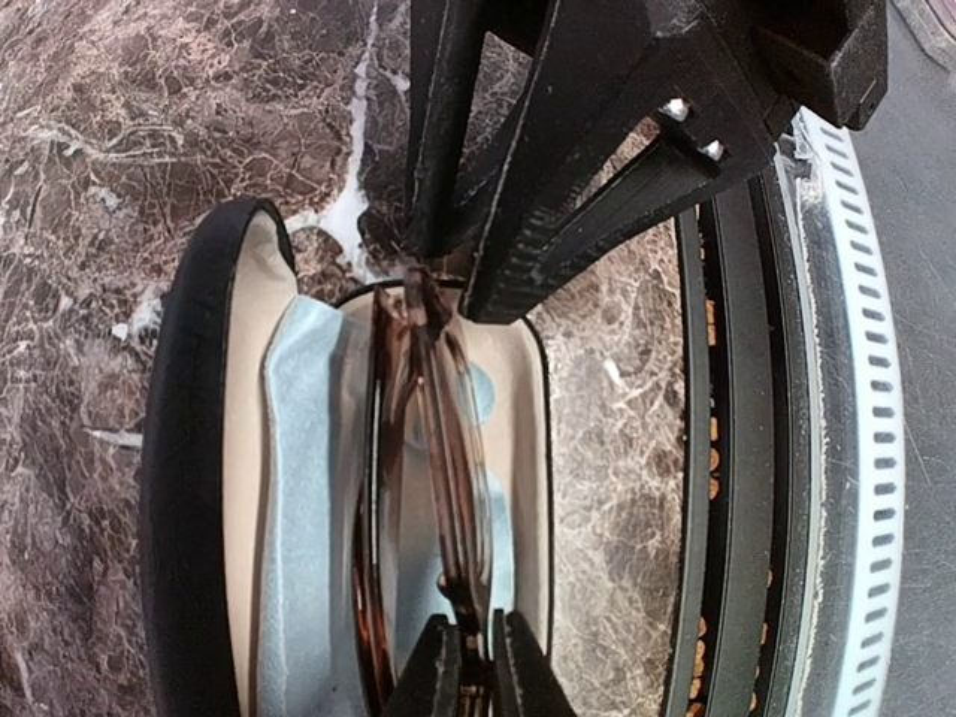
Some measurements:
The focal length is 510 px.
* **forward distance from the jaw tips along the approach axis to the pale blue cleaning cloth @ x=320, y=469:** 34 mm
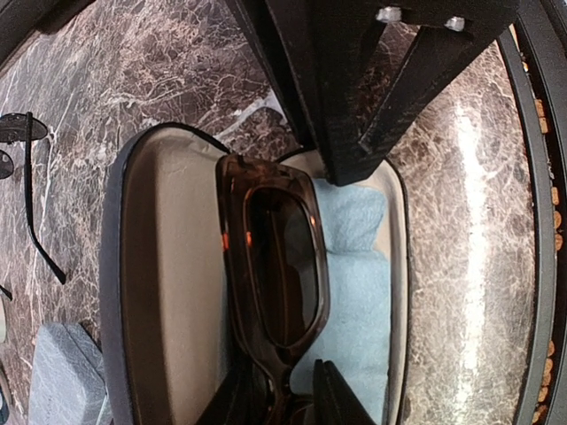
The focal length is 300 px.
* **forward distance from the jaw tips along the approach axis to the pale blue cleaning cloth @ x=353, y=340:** 17 mm
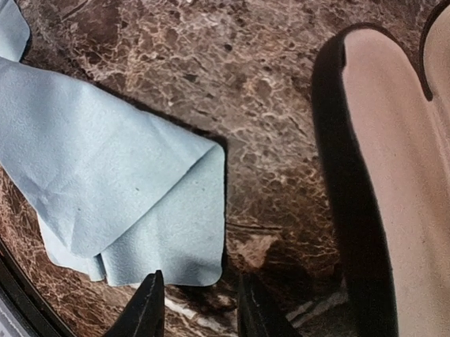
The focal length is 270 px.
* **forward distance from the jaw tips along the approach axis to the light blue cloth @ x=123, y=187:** 20 mm
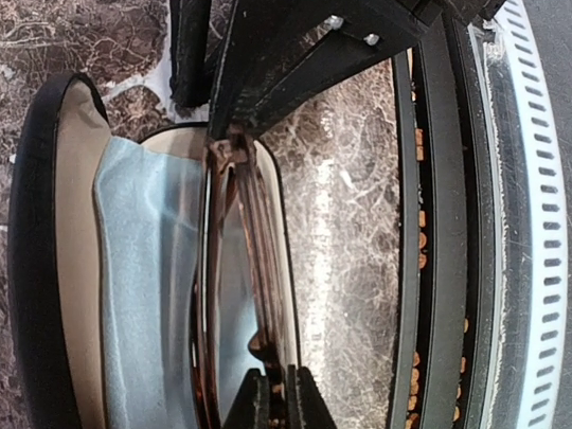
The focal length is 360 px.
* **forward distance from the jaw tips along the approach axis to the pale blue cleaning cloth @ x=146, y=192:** 52 mm
